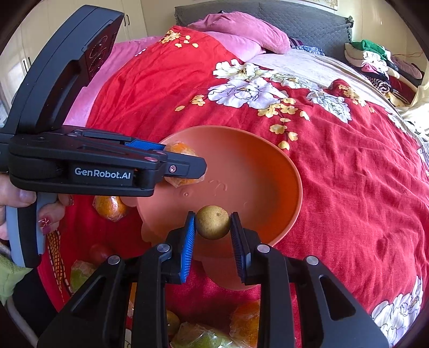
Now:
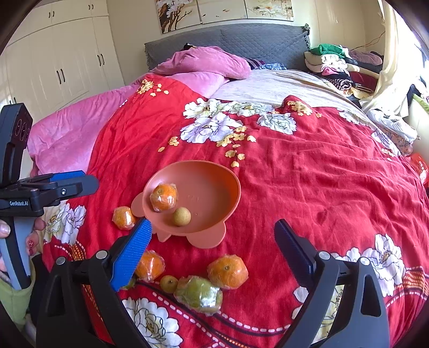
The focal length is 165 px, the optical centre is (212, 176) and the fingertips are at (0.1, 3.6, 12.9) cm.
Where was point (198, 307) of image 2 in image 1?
out of view
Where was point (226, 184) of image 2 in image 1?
[275, 173]
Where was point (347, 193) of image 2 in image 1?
[404, 219]
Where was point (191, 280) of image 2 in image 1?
[201, 338]
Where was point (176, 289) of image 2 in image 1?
[174, 338]
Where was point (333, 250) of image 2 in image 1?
[387, 297]
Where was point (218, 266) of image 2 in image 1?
[252, 325]
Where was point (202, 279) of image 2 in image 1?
[220, 337]
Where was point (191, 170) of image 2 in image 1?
[220, 141]
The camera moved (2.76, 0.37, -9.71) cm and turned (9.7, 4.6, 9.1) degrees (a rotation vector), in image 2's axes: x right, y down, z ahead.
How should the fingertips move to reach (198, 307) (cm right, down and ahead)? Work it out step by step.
In image 1: out of view, so can't triangulate
Depth by eye ~ 12.1 cm
Right of the camera ~ -1.3 cm
Down from the camera ~ 12.6 cm
Offset = (right, down, depth) - fingertips = (-1.3, 12.6, 12.1) - (0.1, 3.6, 12.9) = (-1.4, 9.0, -0.8) cm
Between the fingers? no
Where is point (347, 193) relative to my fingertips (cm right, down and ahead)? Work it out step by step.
In image 1: (404, 219)
Lens distortion: too large to triangulate
Depth by eye ~ 19.6 cm
Right of the camera ~ 21.5 cm
Down from the camera ~ 2.8 cm
Offset = (right, down, depth) - fingertips = (21.5, 2.8, 19.6) - (0.1, 3.6, 12.9) = (21.4, -0.8, 6.7) cm
Between the fingers? no
